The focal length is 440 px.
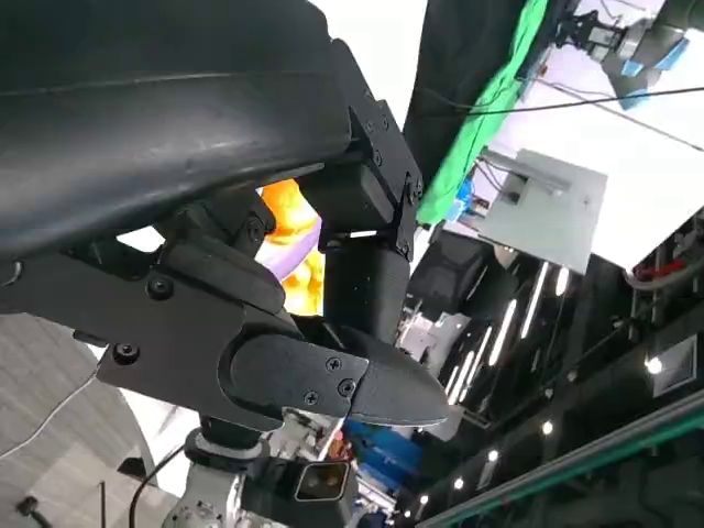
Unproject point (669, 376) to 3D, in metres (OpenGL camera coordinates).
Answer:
(2.015, -0.722, -2.771)

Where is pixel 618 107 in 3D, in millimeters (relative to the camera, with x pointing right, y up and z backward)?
(1123, 685, -1845)

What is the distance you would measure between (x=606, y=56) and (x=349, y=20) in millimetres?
1077

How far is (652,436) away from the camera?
2.589 m

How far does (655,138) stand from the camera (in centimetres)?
186.0

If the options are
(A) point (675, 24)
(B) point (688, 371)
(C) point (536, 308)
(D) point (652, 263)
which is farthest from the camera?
(C) point (536, 308)

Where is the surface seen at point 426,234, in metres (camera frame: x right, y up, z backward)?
(0.229, 0.104, -1.455)

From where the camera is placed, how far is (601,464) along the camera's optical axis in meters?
2.968

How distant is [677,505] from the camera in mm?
2321

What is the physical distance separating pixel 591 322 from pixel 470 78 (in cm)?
371.6

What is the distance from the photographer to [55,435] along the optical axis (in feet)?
4.620

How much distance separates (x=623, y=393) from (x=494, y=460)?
5.164 feet

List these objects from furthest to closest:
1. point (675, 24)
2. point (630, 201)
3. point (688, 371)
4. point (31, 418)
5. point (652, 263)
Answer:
1. point (652, 263)
2. point (688, 371)
3. point (630, 201)
4. point (31, 418)
5. point (675, 24)

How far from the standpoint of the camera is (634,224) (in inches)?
84.07

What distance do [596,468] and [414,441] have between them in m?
2.487

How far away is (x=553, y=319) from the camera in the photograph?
4.477 metres

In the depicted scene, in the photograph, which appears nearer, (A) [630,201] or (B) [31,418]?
(B) [31,418]

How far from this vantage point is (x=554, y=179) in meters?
1.467

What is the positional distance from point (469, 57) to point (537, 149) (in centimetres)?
150.4

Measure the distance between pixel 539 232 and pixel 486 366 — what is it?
3937 mm

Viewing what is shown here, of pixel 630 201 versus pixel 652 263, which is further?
pixel 652 263

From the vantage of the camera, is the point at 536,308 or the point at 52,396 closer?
the point at 52,396

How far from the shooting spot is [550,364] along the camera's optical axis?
166.30 inches
